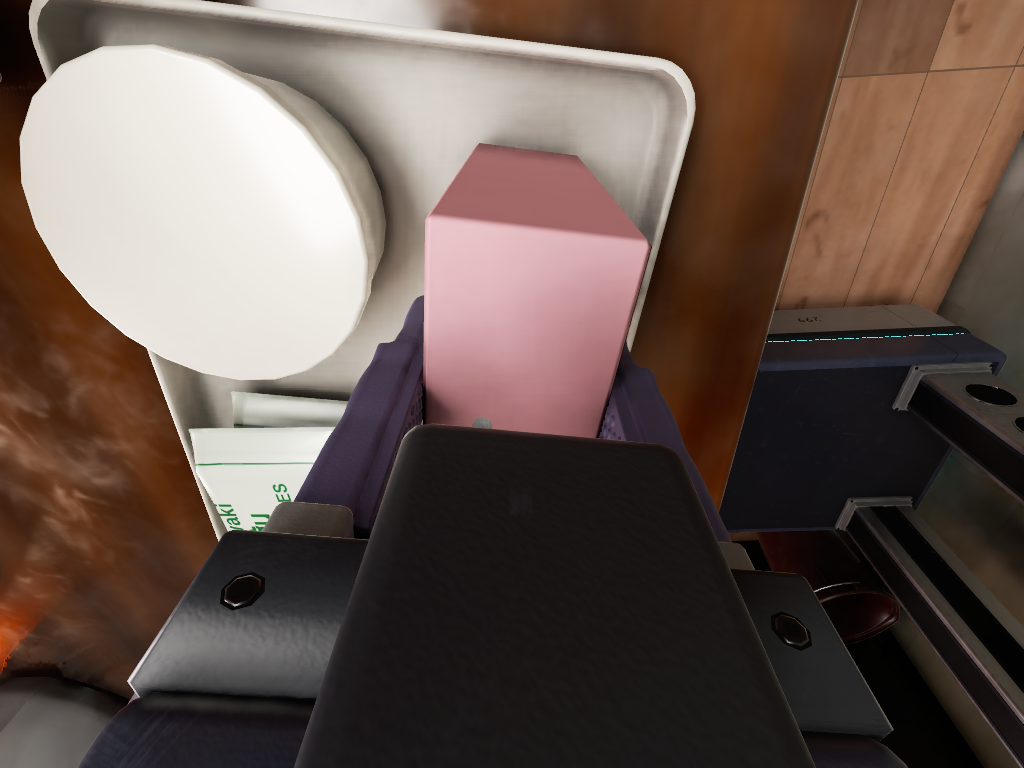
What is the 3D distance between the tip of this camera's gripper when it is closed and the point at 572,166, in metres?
0.07

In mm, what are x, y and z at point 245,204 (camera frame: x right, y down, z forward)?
(-101, -68, 176)

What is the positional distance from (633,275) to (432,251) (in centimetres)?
4.4

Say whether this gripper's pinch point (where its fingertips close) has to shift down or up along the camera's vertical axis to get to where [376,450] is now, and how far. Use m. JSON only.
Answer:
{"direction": "down", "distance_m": 0.034}

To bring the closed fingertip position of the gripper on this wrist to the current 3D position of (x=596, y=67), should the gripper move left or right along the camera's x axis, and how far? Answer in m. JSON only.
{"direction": "right", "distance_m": 0.035}

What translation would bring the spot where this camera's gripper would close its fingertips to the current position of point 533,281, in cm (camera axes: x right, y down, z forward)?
(0.4, -0.1, -6.6)

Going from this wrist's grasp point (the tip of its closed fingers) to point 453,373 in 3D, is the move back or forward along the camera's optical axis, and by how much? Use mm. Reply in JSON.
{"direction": "back", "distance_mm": 52}

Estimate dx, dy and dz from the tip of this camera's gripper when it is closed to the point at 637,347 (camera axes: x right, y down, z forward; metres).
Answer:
(0.075, -0.001, 0.113)

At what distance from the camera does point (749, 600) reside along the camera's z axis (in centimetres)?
6.1

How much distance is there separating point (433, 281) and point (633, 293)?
44 millimetres

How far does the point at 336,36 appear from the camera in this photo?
19.3 cm

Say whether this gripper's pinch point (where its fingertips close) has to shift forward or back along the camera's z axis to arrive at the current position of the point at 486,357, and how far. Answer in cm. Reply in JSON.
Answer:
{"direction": "back", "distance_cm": 5.5}

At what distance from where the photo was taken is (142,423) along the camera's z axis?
1.036 ft

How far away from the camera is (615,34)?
7.80 inches

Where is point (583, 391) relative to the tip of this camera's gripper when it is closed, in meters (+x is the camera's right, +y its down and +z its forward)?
(0.017, 0.023, -0.050)

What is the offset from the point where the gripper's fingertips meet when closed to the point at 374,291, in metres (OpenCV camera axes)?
(-0.078, -0.030, 0.091)

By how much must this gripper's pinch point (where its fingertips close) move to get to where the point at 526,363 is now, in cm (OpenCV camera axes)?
(0.2, 1.6, -5.4)

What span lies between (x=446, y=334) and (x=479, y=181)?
5.1cm

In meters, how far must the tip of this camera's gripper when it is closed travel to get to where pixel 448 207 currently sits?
0.07

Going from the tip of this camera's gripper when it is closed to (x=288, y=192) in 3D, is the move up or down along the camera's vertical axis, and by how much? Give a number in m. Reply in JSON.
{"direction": "up", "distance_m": 0.050}
